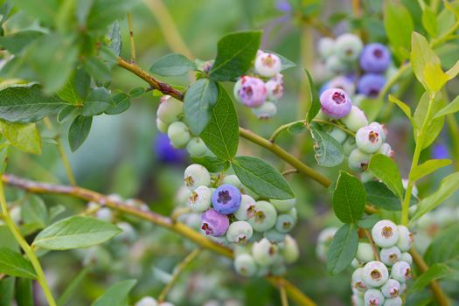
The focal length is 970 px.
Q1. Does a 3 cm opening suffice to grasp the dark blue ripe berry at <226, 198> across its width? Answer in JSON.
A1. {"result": true}

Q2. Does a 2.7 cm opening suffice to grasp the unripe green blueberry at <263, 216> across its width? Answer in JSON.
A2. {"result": true}

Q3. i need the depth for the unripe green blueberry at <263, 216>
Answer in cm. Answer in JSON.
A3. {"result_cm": 38}

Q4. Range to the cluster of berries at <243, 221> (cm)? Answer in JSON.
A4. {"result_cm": 36}

